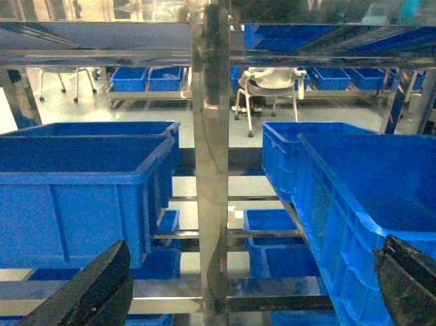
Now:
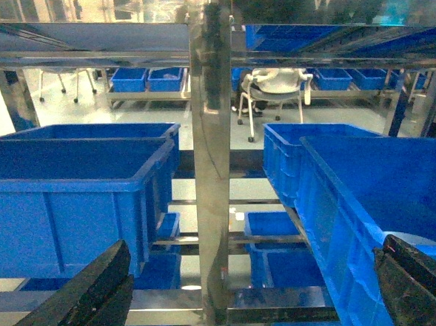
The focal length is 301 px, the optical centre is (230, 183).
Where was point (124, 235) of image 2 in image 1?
[127, 226]
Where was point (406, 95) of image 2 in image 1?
[402, 94]
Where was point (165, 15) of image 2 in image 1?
[167, 14]
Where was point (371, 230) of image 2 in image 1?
[362, 218]
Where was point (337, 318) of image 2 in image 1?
[331, 307]
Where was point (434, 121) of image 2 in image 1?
[429, 120]
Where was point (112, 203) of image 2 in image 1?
[116, 195]
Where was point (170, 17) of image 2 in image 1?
[172, 17]
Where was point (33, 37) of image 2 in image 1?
[37, 35]
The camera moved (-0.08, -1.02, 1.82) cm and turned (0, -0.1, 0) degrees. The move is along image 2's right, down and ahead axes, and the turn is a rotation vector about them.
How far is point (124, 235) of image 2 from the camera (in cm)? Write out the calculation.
In image 1: (127, 226)
Lens distortion: small
With the camera's turn undone = (127, 226) rotated by (0, 0.1, 0) degrees = (128, 226)
Disparity in y = 226 - 235 = -9 px, too small to triangulate
Estimated depth ≈ 46.1 cm
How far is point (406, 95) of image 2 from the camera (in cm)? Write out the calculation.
In image 1: (402, 94)
Lens distortion: small
With the camera's turn undone = (402, 94) rotated by (0, 0.1, 0) degrees = (403, 94)
Disparity in x = 403 - 406 = -3 px, too small to triangulate
Estimated depth ≈ 101.7 cm
